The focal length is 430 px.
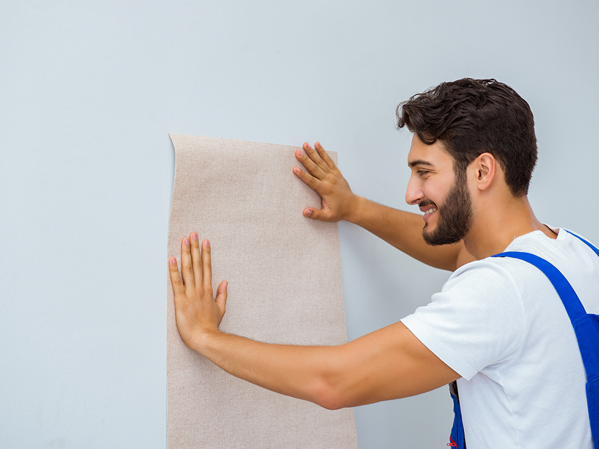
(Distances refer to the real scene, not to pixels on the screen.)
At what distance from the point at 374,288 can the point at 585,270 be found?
567 millimetres

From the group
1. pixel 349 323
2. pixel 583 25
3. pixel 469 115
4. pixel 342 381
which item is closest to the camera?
pixel 342 381

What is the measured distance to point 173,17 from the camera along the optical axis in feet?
3.30

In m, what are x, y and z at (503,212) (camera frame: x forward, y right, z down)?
(1.01, 0.48, -0.03)

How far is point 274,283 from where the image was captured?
3.55ft

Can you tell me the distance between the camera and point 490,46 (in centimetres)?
156

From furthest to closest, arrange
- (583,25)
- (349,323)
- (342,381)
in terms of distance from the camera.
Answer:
(583,25) → (349,323) → (342,381)

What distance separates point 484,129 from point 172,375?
906 mm

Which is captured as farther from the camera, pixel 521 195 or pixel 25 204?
pixel 521 195

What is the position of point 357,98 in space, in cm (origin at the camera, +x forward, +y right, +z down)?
(128, 17, -37)

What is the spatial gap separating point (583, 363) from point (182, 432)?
0.83 metres

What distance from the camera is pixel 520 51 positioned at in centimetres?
165

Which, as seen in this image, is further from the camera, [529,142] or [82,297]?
[529,142]

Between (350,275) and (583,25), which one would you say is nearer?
(350,275)

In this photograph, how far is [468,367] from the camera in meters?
0.77

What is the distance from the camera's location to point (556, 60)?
1737 millimetres

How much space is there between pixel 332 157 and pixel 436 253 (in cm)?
45

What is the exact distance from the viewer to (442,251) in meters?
1.34

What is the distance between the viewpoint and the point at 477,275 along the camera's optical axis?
2.66 ft

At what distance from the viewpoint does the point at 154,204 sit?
3.18 feet

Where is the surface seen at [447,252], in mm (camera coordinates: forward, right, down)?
(1354, 471, 90)

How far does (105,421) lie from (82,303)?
249mm

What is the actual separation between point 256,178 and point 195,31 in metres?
0.37
